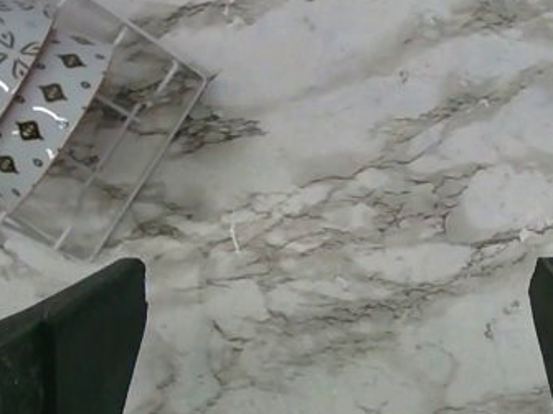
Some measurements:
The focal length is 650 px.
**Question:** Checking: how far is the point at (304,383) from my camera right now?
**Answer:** 42.8 centimeters

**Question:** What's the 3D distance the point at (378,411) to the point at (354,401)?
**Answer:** 1.7 centimeters

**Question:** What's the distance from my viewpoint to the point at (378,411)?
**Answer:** 41.3 centimeters

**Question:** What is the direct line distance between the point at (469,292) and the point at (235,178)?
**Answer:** 17.6 centimeters

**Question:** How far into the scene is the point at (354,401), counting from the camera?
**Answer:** 41.8 centimeters

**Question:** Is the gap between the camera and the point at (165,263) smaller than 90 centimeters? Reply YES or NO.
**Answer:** YES

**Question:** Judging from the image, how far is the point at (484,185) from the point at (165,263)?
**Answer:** 22.3 centimeters

